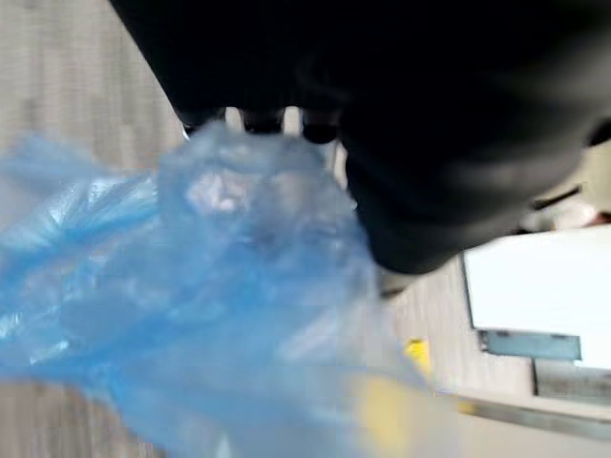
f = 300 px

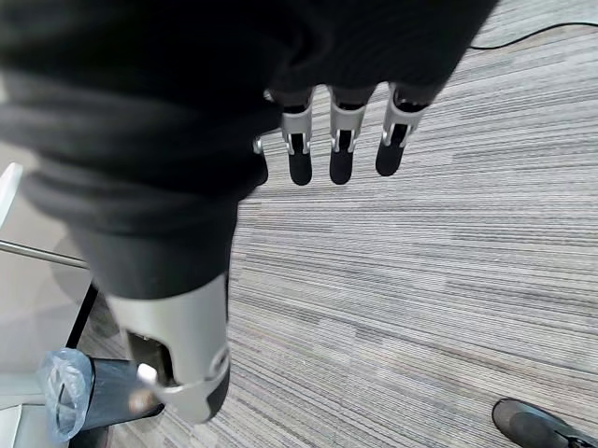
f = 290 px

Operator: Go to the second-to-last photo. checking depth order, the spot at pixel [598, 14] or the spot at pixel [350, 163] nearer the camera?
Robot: spot at pixel [598, 14]
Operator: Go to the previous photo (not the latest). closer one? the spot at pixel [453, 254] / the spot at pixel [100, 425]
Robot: spot at pixel [453, 254]
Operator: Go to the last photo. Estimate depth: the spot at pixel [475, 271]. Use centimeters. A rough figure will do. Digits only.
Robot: 58
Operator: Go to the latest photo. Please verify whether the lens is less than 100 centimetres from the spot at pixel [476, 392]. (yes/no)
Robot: Yes.
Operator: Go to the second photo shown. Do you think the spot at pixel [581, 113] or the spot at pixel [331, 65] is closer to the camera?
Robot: spot at pixel [331, 65]
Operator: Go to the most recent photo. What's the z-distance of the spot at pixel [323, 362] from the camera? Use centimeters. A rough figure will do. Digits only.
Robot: 70
